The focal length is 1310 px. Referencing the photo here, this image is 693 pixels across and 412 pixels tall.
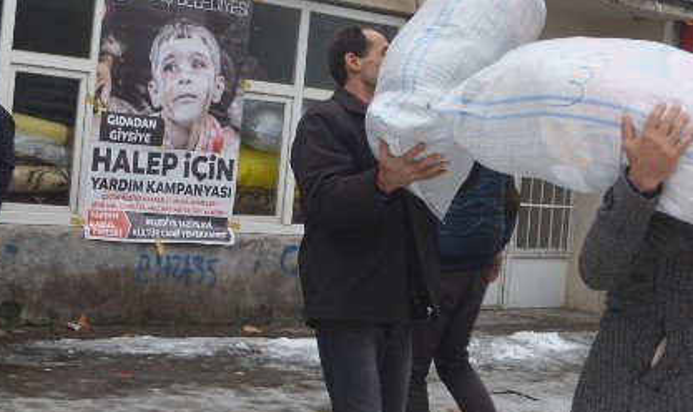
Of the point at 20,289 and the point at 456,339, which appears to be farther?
the point at 20,289

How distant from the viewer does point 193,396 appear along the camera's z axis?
7.65m

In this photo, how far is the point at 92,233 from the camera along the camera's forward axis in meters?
9.88

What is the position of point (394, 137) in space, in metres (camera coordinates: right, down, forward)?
(0.15, -0.22, 4.11)

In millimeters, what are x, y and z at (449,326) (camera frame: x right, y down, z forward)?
(463, 542, 5937)

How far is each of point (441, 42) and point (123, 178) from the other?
20.2 feet

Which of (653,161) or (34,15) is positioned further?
(34,15)

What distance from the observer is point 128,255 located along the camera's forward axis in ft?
33.1

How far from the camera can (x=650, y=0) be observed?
13.0 m

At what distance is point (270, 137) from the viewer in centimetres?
1106

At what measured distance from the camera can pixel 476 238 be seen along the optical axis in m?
5.82

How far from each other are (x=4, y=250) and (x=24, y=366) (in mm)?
1565

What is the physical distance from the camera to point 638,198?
10.8 ft

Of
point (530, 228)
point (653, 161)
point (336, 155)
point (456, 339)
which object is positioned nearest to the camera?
point (653, 161)

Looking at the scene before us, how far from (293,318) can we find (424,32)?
7.06 metres

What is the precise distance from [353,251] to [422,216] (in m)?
0.32

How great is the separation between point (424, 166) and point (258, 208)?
6969mm

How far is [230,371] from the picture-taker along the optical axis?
8661mm

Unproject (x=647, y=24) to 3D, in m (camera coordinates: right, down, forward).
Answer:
(3.25, -1.96, 14.16)

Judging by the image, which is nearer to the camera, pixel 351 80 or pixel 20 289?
pixel 351 80

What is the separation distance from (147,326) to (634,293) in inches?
279

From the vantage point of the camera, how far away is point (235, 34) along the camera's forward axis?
10.6 m

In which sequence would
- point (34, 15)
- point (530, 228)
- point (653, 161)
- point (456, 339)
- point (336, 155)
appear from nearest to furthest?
point (653, 161)
point (336, 155)
point (456, 339)
point (34, 15)
point (530, 228)
